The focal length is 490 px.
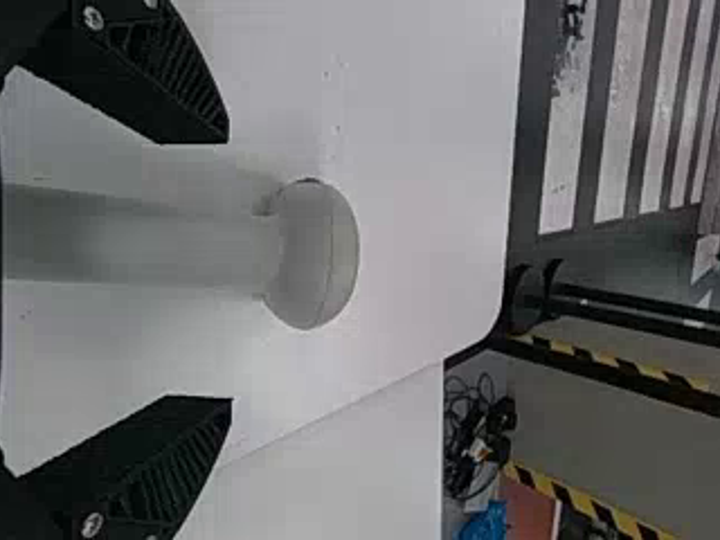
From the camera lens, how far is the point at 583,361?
122.7cm

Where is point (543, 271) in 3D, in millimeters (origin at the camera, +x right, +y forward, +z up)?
(906, 2333, -6)

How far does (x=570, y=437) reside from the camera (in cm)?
204.4

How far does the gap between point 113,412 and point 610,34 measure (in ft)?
9.609

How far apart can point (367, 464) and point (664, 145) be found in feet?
13.453

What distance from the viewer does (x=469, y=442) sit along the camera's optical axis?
6.500ft

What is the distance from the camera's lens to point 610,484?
1.929m

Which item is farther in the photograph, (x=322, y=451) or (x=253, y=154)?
(x=322, y=451)

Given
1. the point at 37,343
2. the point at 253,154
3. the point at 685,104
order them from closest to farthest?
the point at 37,343 → the point at 253,154 → the point at 685,104

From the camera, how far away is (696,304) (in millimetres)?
6047

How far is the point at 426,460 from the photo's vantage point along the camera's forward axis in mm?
474

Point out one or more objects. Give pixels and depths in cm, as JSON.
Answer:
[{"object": "scanner", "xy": [309, 255], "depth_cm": 20.4}]

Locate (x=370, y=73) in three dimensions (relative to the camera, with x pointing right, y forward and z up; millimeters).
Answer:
(7, 296, 119)

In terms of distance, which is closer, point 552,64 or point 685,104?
point 552,64

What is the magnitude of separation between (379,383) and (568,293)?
7.508ft

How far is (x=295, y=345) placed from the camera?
0.297 m

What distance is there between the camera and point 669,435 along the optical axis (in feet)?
5.790

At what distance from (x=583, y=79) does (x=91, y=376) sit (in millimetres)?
2586
